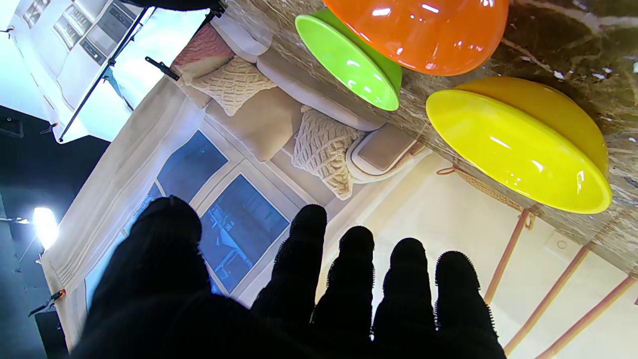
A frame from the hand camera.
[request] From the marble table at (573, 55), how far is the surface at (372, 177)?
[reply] Estimated: 16.8 in.
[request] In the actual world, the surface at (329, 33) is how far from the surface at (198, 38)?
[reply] The distance is about 31.3 in.
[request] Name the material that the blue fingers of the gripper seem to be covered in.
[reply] The fingers are black, not blue.
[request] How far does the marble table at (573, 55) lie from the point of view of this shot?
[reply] Somewhere near 6.2 in.
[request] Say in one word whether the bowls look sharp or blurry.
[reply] Sharp
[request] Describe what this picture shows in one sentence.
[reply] A black five-fingered hand reaches into a tilted view of a room, with orange, green and yellow bowls on a brown marbled surface and a cushioned sofa by a window behind.
